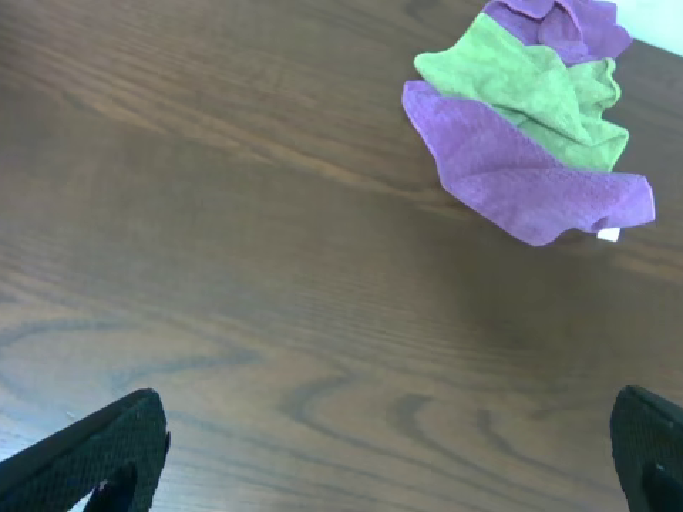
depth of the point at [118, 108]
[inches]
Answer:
17.8 in
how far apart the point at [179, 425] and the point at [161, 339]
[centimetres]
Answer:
7.2 cm
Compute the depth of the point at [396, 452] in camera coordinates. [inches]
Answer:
15.5 in
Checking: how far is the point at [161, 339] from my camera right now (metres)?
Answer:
0.396 m
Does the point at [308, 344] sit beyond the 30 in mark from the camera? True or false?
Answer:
false
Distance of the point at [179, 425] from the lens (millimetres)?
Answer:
378 mm
